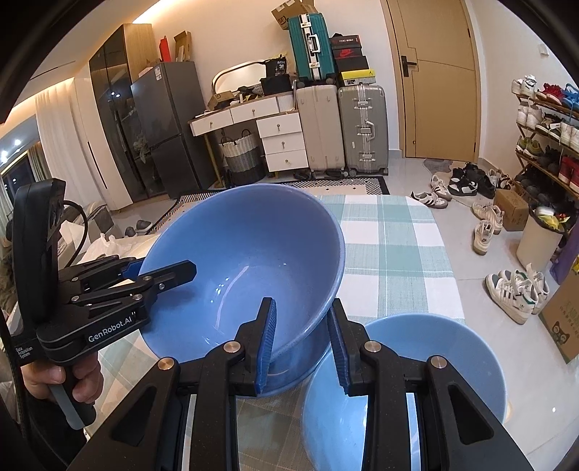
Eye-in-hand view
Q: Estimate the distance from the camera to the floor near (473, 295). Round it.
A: About 0.8 m from the camera.
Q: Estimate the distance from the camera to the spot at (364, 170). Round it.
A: About 1.9 m from the camera.
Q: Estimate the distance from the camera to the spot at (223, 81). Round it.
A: About 1.7 m from the camera.
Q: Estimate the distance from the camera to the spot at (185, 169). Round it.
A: About 2.1 m from the camera.
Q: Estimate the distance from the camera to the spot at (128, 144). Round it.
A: About 2.0 m from the camera.
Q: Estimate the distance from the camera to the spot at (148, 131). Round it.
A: About 1.8 m from the camera.
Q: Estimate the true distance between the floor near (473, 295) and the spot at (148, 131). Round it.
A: 3.1 m or so.
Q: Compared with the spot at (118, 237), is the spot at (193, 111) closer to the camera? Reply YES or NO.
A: NO
